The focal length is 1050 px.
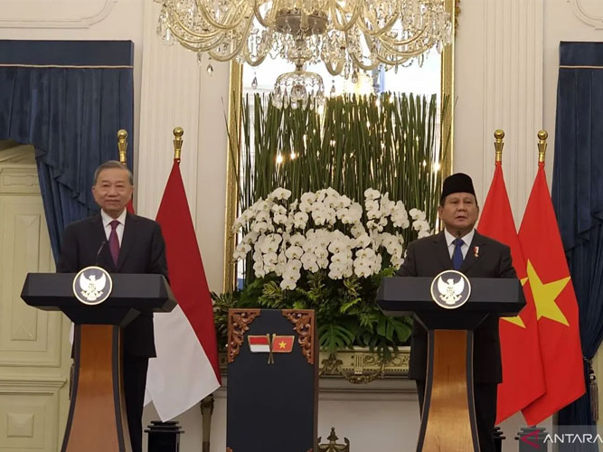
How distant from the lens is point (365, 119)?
5.99 metres

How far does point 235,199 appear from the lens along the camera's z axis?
6.09 metres

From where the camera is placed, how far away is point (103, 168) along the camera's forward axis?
13.6 feet

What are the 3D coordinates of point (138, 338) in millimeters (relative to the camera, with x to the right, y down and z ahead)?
(-618, 428, 3971)

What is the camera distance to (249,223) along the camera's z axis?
5.90 metres

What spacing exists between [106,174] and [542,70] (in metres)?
3.06

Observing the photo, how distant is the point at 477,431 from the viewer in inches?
149

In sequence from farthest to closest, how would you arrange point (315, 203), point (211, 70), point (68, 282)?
1. point (315, 203)
2. point (211, 70)
3. point (68, 282)

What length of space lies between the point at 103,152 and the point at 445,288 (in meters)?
3.08

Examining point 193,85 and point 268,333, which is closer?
point 268,333

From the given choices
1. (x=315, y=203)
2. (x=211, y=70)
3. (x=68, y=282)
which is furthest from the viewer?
(x=315, y=203)

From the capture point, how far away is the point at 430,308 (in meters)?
3.53

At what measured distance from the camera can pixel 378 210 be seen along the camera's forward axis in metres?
5.61

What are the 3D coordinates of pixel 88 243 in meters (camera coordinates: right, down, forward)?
(-0.83, 0.07, 4.06)

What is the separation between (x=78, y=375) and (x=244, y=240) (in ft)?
7.01

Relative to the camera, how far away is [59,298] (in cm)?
350

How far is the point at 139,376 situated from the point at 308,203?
1.74 metres

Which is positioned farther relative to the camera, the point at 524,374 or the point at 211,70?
the point at 524,374

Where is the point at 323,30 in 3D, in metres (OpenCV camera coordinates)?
(0.09, -0.83, 4.43)

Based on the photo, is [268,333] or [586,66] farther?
[586,66]

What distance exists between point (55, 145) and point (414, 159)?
2072mm

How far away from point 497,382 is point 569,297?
5.90ft

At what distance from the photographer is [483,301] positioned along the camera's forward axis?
3484 mm
